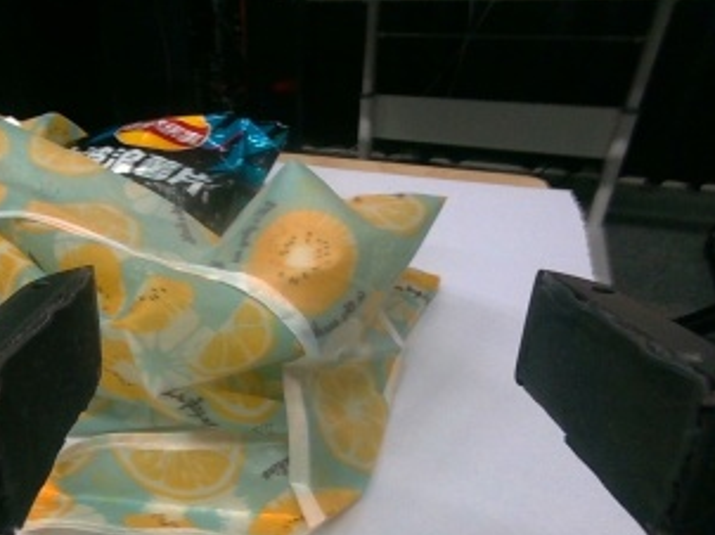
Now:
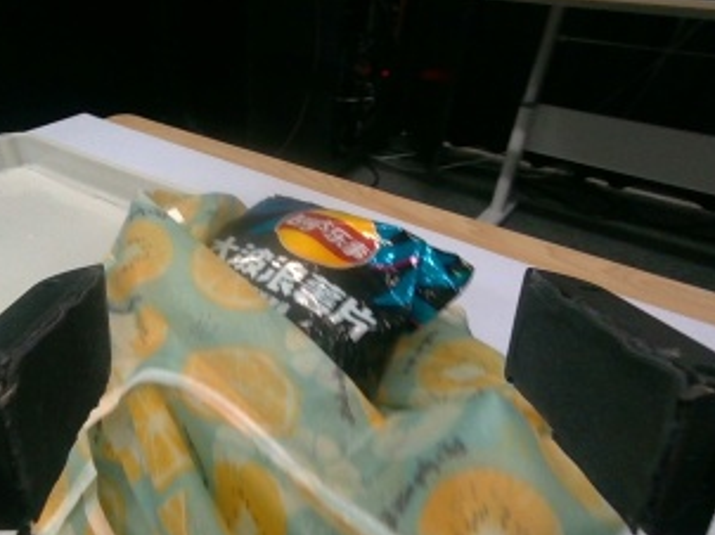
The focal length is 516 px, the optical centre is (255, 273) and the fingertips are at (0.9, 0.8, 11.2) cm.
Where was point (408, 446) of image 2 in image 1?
[233, 227]
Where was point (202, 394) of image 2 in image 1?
[41, 219]
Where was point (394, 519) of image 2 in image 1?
[222, 264]
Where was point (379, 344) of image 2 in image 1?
[220, 197]
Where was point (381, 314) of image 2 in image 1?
[215, 176]
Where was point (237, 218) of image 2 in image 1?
[81, 138]
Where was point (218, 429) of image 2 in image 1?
[57, 235]
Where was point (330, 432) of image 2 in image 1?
[174, 249]
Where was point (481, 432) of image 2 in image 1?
[285, 189]
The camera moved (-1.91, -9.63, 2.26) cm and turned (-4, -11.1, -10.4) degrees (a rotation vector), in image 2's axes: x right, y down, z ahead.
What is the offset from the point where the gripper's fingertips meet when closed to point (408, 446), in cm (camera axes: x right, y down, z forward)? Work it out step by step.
Same point in image 1: (233, 227)
Lens distortion: small
Without the rotation = (233, 227) rotated by (4, 11.1, 10.4) degrees = (346, 196)
Disparity in y = 196 - 446 = -250 px
Pixels from centre = 196 - 273 = -77 px
Depth = (focal length * move down - pixels from centre * move ahead) / disparity = (516 * (-9.63) - (-77) * 2.26) / (-250) = (-4969.08 - (-174.02)) / (-250) = -4795.06 / (-250) = 19.2 cm
Right of the camera = (x - centre x) * depth / focal length = (408 - 255) * 19.2 / 516 = 5.7 cm
Down from the camera = (y - centre y) * depth / focal length = (446 - 273) * 19.2 / 516 = 6.4 cm
From the fingertips = (right, down, depth) - fingertips = (5.7, 6.4, 19.2) - (0.9, 0.8, 11.2) = (4.8, 5.6, 8.0) cm
Would closing now pinch that exact spot? no
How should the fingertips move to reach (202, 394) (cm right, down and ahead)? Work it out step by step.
Same point in image 1: (41, 219)
Lens distortion: small
Without the rotation = (41, 219) rotated by (4, 11.1, 10.4) degrees = (164, 159)
Disparity in y = 159 - 394 = -235 px
Pixels from centre = 159 - 273 = -114 px
Depth = (focal length * move down - pixels from centre * move ahead) / disparity = (516 * (-9.63) - (-114) * 2.26) / (-235) = (-4969.08 - (-257.64)) / (-235) = -4711.44 / (-235) = 20.0 cm
Right of the camera = (x - centre x) * depth / focal length = (202 - 255) * 20.0 / 516 = -2.1 cm
Down from the camera = (y - centre y) * depth / focal length = (394 - 273) * 20.0 / 516 = 4.7 cm
From the fingertips = (right, down, depth) - fingertips = (-2.1, 4.7, 20.0) - (0.9, 0.8, 11.2) = (-3.0, 3.9, 8.8) cm
Would closing now pinch that exact spot? no
